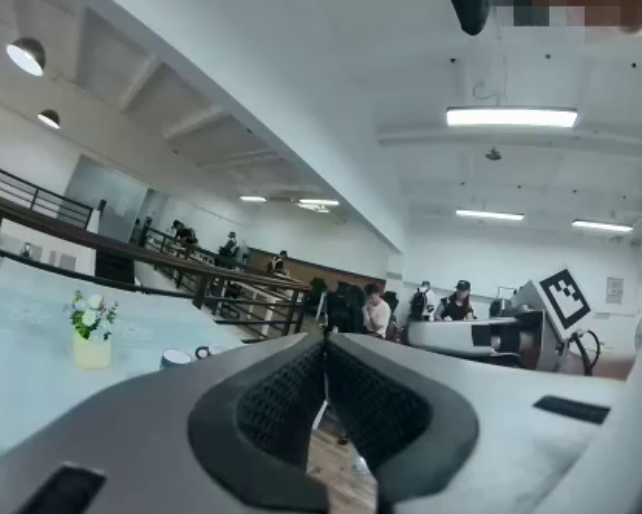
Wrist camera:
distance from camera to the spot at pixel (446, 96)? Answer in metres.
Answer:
2.36 m
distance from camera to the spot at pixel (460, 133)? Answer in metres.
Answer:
2.82 m
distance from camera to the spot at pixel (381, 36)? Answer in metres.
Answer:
1.82 m
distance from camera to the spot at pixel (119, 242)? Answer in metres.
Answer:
1.12 m
